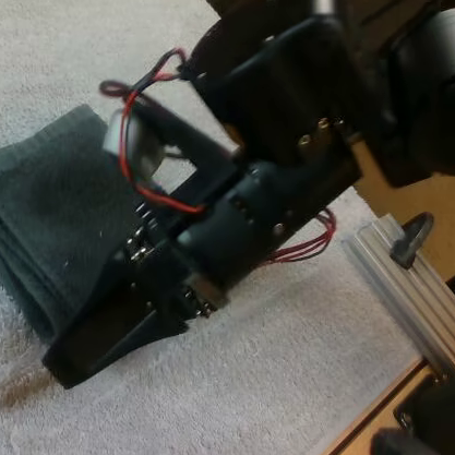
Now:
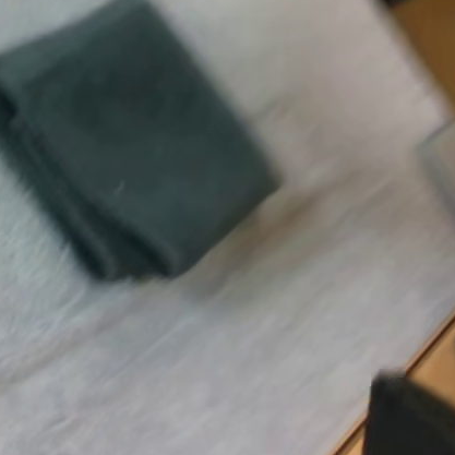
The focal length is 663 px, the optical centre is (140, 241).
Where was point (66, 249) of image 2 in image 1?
[19, 314]
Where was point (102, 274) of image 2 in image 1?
[50, 334]
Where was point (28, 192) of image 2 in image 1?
out of view
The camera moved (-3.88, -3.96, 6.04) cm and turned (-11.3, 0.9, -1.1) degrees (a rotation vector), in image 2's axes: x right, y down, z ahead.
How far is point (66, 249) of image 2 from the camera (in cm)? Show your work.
Same point in image 1: (19, 314)
Lens distortion: small
With the camera's turn undone = (19, 314) rotated by (11.3, -0.9, 1.1) degrees = (8, 180)
Disparity in y = 180 - 249 = -69 px
Pixels from centre = 180 - 241 = -61 px
Depth = (focal length · move down - pixels from centre · move ahead) / disparity = (663 · (-3.96) - (-61) · 6.04) / (-69) = (-2625.48 - (-368.44)) / (-69) = -2257.04 / (-69) = 32.7 cm
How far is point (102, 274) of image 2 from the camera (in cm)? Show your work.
Same point in image 1: (50, 334)
Lens distortion: small
With the camera's turn undone = (50, 334) rotated by (11.3, -0.9, 1.1) degrees = (40, 201)
Disparity in y = 201 - 274 = -73 px
Pixels from centre = 201 - 241 = -40 px
Depth = (focal length · move down - pixels from centre · move ahead) / disparity = (663 · (-3.96) - (-40) · 6.04) / (-73) = (-2625.48 - (-241.6)) / (-73) = -2383.88 / (-73) = 32.7 cm
